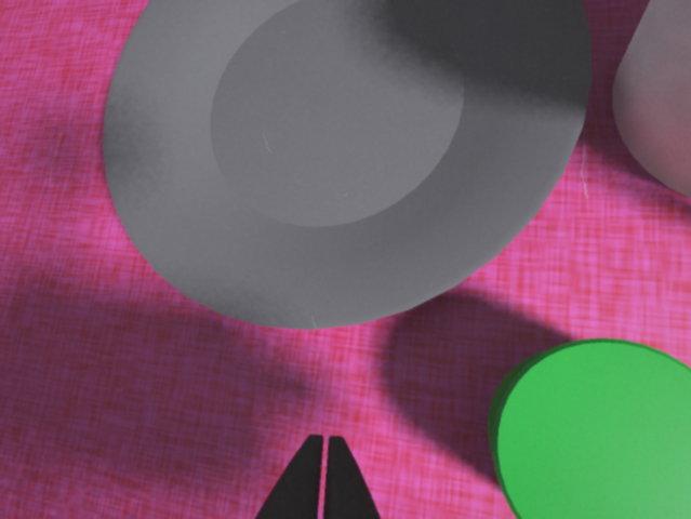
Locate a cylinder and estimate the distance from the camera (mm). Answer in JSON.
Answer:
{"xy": [595, 433], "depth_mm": 116}

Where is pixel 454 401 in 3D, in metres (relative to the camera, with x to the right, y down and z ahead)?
(0.039, 0.050, 0.167)

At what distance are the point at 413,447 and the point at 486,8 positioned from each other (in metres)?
0.171

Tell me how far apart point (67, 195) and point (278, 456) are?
0.540ft

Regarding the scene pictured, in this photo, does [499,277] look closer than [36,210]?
Yes

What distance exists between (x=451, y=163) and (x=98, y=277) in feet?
0.541

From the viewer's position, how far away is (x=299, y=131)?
20.4cm

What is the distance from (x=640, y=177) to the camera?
0.169m

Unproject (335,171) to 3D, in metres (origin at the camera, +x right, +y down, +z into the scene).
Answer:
(-0.004, -0.036, 0.195)

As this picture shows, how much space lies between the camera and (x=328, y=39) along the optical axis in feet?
0.695

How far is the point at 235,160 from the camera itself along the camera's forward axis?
0.687ft

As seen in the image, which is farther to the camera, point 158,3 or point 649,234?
point 158,3

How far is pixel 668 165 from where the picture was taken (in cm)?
15.7

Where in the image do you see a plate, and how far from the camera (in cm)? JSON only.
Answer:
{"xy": [339, 146], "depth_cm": 19.8}

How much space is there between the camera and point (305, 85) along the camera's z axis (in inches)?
8.23

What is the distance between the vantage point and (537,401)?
12.0cm

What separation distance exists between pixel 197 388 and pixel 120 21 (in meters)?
0.199

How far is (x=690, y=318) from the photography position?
155mm

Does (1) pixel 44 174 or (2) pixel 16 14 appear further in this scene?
(2) pixel 16 14
